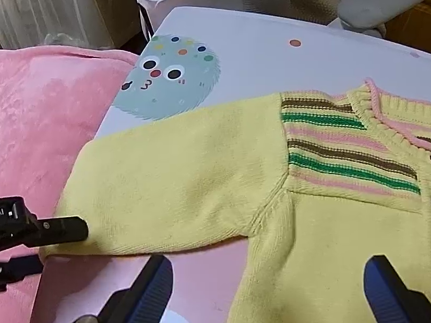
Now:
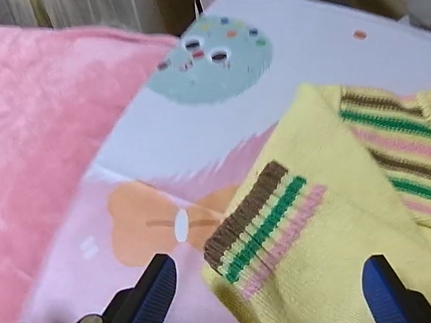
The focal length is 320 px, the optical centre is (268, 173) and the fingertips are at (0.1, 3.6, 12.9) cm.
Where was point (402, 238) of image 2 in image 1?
[338, 212]
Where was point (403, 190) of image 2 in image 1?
[338, 173]
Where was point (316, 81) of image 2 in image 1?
[259, 91]
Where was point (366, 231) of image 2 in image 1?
[307, 210]
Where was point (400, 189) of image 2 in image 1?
[335, 173]
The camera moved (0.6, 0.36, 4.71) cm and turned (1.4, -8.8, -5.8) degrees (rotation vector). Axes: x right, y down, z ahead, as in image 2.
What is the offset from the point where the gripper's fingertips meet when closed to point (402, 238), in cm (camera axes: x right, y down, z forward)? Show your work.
Match in image 1: (338, 212)
Lens distortion: too large to triangulate
Estimated depth ≈ 15.2 cm
Right of the camera ≈ 6.9 cm
Down from the camera ≈ 3.3 cm
From the fingertips = (right, down, depth) - fingertips = (6.9, 3.3, 15.2) - (0.1, 3.6, 12.9) = (6.8, -0.3, 2.3) cm
Would closing now pinch that exact spot? no
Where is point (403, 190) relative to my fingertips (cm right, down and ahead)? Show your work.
Match in image 1: (338, 173)
Lens distortion: too large to triangulate
Estimated depth ≈ 18.6 cm
Right of the camera ≈ 8.4 cm
Down from the camera ≈ 1.0 cm
From the fingertips = (right, down, depth) - fingertips = (8.4, 1.0, 18.6) - (0.1, 3.6, 12.9) = (8.3, -2.6, 5.7) cm
Would closing now pinch that exact spot? no
